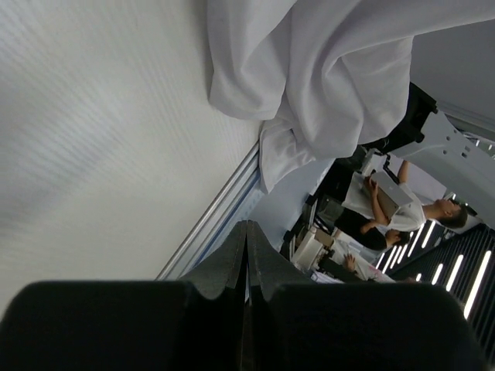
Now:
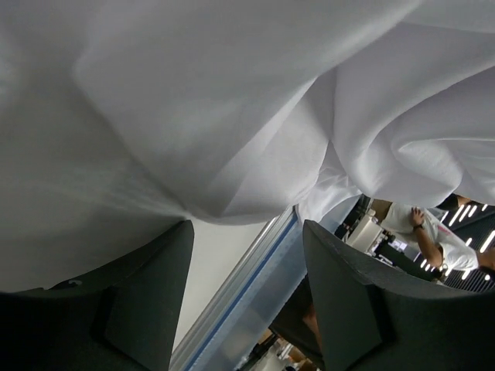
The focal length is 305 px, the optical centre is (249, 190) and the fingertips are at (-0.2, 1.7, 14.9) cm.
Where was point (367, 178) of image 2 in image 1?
[309, 120]
